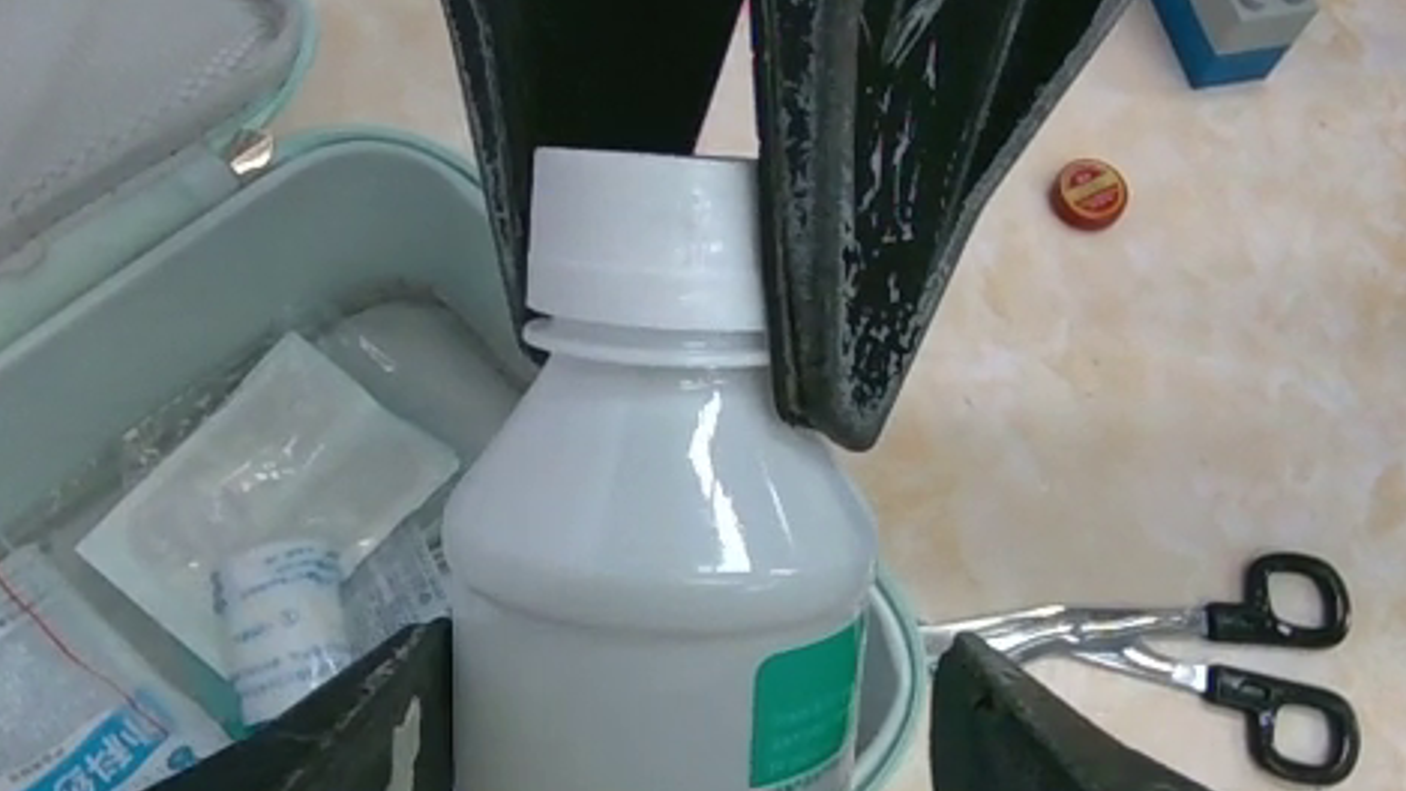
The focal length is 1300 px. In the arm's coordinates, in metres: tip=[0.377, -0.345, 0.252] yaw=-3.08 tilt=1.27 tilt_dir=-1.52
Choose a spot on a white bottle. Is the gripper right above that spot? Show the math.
White bottle: at (658, 528)
Going straight down, the gripper lands at: (683, 668)
Offset right in the picture ≈ -0.004 m
Offset up in the picture ≈ 0.003 m
Picture right, in the arm's axes = (cos(yaw), sin(yaw)) = (cos(-3.08), sin(-3.08)) = (-0.998, -0.062)
Picture up, in the arm's axes = (-sin(yaw), cos(yaw)) = (0.062, -0.998)
Move = offset right × picture right + offset up × picture up = -0.004 × (-0.998, -0.062) + 0.003 × (0.062, -0.998) = (0.004, -0.003) m
Target = tip + move = (0.377, -0.345) + (0.004, -0.003) = (0.381, -0.348) m
Distance to move = √(0.004² + (-0.003)²) = 0.005 m
Lined up (within 0.02 m)? 0.005 < 0.02, so yes
